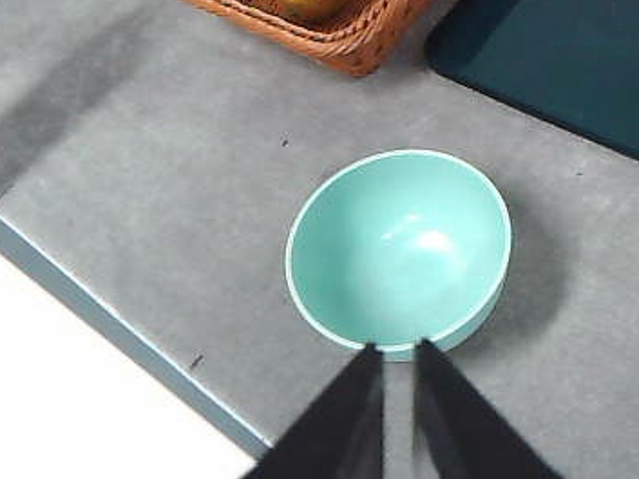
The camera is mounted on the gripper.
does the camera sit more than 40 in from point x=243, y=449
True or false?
False
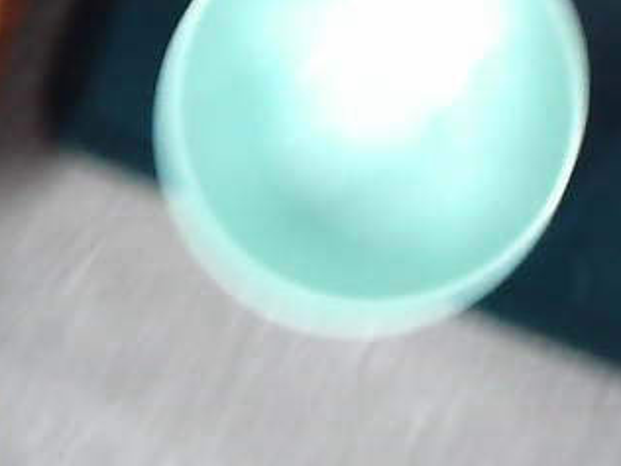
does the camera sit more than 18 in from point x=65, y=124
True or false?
False
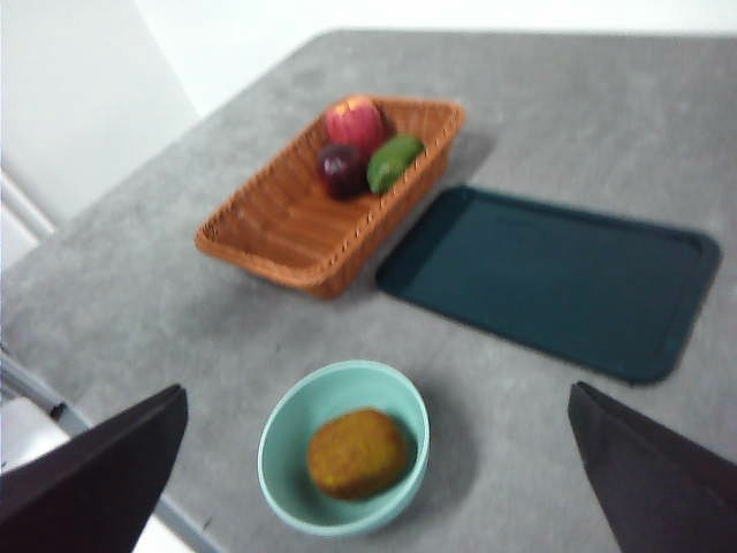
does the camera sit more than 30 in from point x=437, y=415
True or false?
False
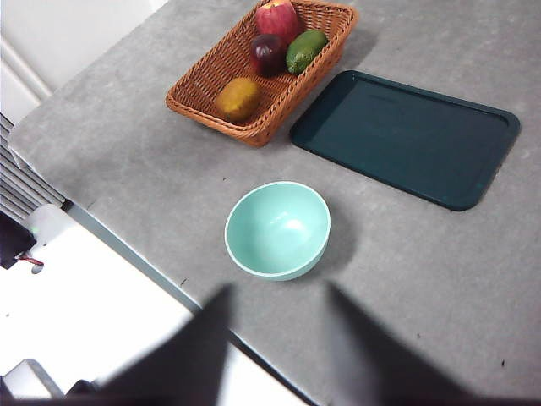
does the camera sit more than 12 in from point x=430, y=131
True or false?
True
